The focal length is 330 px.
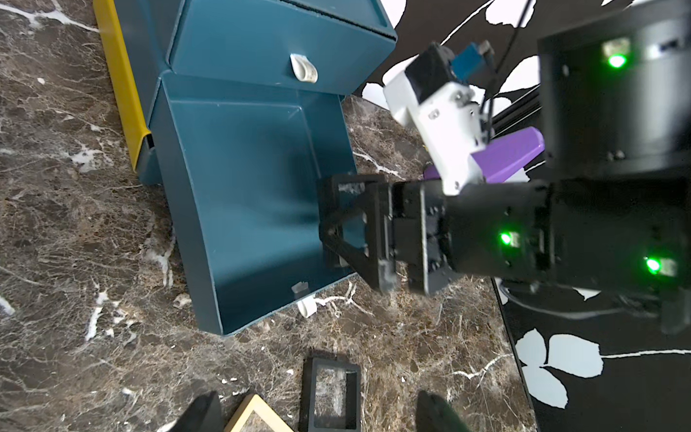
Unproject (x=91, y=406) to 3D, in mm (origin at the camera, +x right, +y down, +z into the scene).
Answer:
(-199, 140, 241)

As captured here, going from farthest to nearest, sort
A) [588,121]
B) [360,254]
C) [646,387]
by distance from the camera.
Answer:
1. [646,387]
2. [360,254]
3. [588,121]

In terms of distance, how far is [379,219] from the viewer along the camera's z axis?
0.204 meters

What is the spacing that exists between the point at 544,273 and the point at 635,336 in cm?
59.9

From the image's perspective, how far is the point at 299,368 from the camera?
364mm

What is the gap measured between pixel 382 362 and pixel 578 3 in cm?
63.5

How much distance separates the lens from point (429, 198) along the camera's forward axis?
0.656 ft

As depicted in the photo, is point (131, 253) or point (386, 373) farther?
point (386, 373)

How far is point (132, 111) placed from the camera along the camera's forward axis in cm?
29.0

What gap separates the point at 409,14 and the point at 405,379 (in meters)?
0.527

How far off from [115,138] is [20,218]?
11.1cm

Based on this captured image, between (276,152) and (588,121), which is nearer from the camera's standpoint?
(588,121)

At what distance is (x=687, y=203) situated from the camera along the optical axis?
133mm

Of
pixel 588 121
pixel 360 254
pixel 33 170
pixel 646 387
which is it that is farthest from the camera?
pixel 646 387

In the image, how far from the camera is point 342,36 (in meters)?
0.264

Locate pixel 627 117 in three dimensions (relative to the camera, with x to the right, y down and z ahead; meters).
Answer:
(0.107, -0.035, 0.133)

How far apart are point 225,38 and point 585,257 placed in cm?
23.8

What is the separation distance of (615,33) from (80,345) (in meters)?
0.373

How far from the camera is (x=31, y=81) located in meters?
0.300

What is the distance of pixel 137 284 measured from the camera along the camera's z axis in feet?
0.958

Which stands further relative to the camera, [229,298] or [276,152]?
[276,152]

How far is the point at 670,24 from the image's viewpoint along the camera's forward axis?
0.399 ft

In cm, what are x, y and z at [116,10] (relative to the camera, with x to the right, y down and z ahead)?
(-21.1, -17.6, 29.2)
